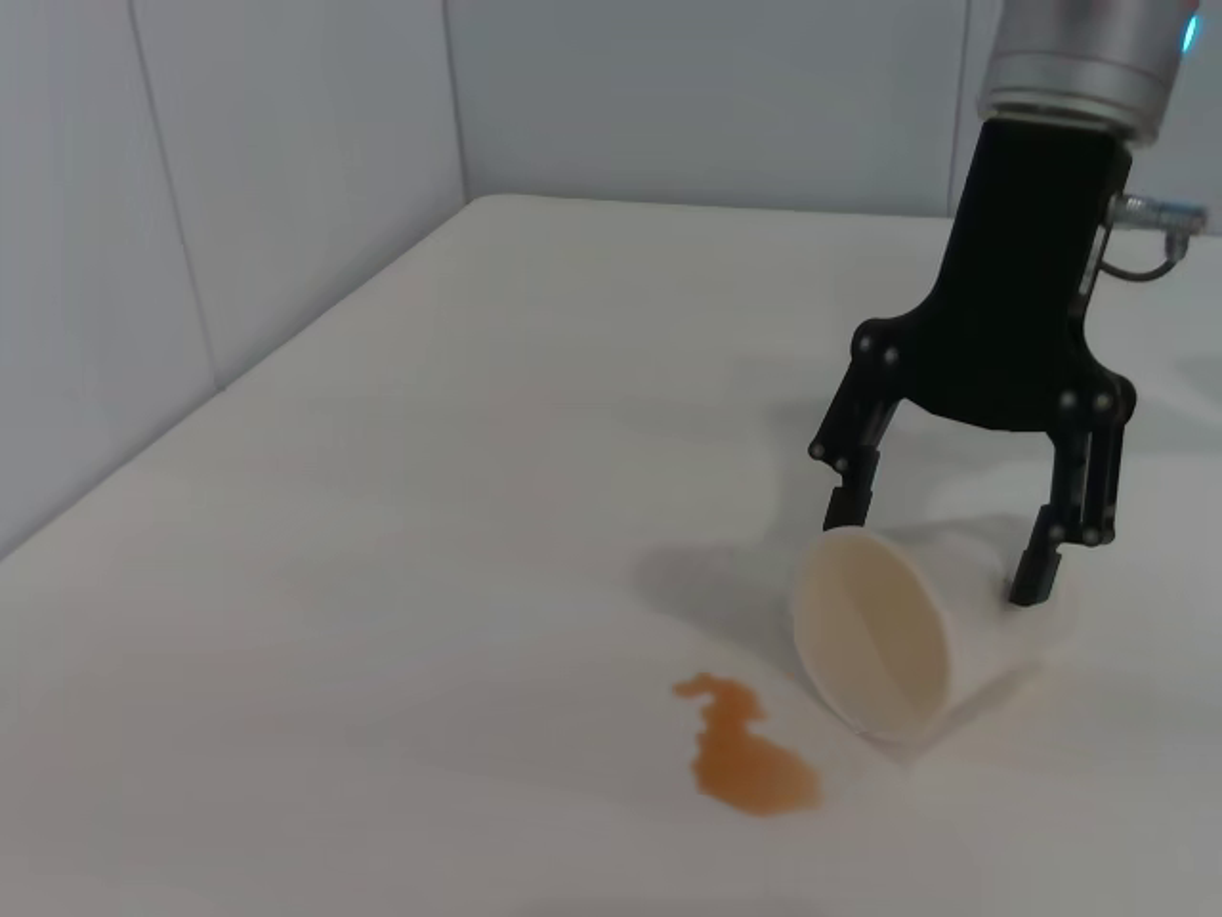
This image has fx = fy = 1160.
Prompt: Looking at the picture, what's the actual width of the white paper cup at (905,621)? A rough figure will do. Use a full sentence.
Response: The white paper cup at (905,621) is roughly 7 centimeters across.

